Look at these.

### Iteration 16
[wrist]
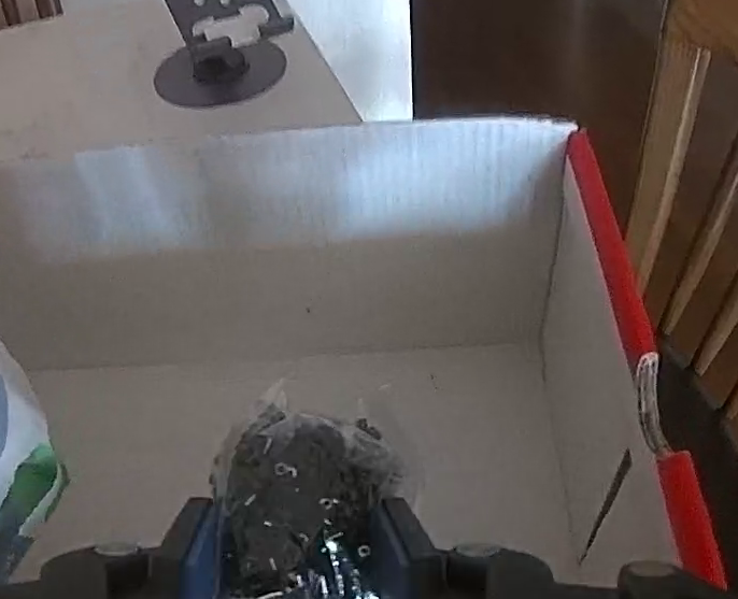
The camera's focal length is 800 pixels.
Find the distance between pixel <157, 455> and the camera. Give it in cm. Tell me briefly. Somewhere near 27.8 centimetres.
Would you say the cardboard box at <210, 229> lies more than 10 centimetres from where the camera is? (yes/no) yes
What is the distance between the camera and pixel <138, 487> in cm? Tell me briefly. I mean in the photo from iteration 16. Maybe 26.9 centimetres.

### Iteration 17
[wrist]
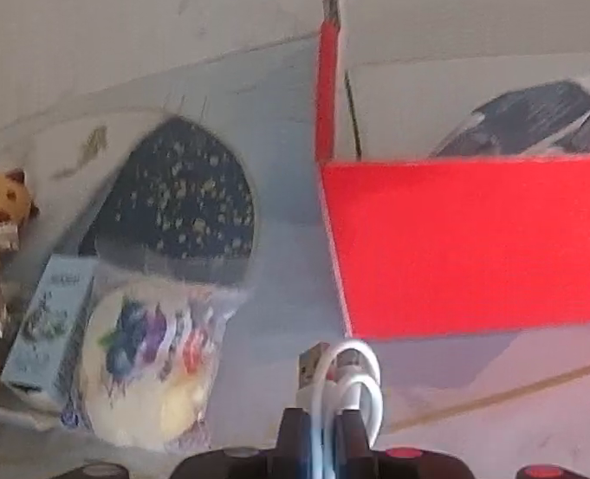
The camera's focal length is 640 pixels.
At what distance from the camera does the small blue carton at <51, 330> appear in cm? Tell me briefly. Estimated at 25.6 centimetres.

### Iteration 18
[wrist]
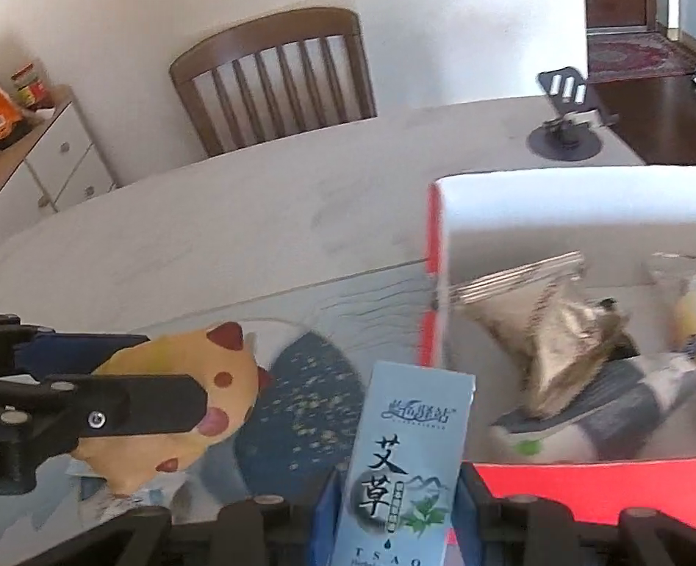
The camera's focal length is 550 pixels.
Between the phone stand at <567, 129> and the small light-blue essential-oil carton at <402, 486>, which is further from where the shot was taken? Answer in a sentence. It's the phone stand.
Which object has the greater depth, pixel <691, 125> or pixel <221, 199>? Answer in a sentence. Pixel <691, 125> lies farther out.
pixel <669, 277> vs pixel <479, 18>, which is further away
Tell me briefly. pixel <479, 18>

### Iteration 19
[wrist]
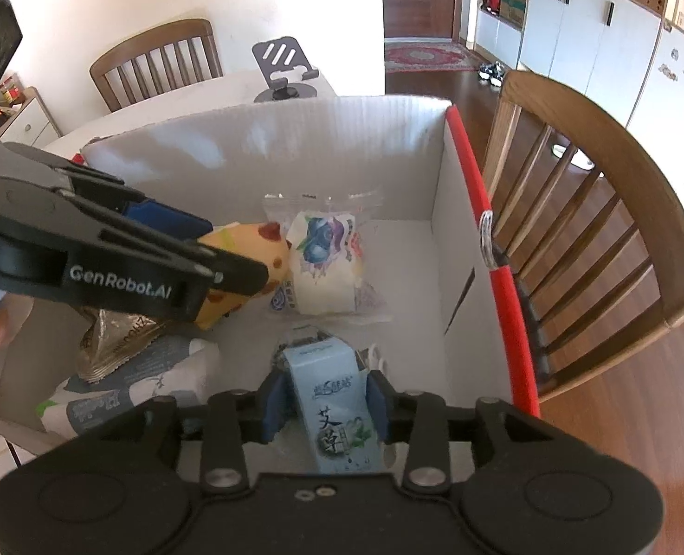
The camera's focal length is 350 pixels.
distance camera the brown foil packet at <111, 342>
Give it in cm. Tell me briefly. Roughly 16.3 centimetres.
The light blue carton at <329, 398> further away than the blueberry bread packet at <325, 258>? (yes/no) no
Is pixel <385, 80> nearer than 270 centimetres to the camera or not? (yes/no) yes
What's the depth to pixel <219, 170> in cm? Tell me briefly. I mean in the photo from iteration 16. 23.9 centimetres or so.
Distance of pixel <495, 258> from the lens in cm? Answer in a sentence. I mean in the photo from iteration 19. Its depth is about 12.8 centimetres.
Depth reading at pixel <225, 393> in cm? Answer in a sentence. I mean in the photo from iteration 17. The camera is 25.8 centimetres from pixel <225, 393>.
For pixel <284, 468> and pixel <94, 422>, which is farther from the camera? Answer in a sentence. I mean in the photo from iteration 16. Pixel <94, 422> is more distant.
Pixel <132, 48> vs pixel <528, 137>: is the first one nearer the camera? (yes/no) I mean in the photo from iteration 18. no
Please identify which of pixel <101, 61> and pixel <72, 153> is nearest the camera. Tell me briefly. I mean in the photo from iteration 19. Should be pixel <72, 153>.
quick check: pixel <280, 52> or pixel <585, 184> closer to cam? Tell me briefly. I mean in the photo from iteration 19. Pixel <280, 52>, I think.
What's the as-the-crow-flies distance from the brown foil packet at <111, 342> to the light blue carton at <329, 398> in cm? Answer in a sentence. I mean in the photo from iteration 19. It's about 13.3 centimetres.
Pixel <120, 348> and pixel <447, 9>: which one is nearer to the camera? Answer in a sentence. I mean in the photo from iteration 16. It's pixel <120, 348>.
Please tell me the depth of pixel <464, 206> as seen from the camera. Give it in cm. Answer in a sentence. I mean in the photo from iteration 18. I'd estimate 34.2 centimetres.
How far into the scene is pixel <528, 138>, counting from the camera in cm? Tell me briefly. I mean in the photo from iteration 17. 25.5 centimetres or so.
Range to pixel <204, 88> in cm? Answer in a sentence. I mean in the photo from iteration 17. It's roughly 39.4 centimetres from the lens.
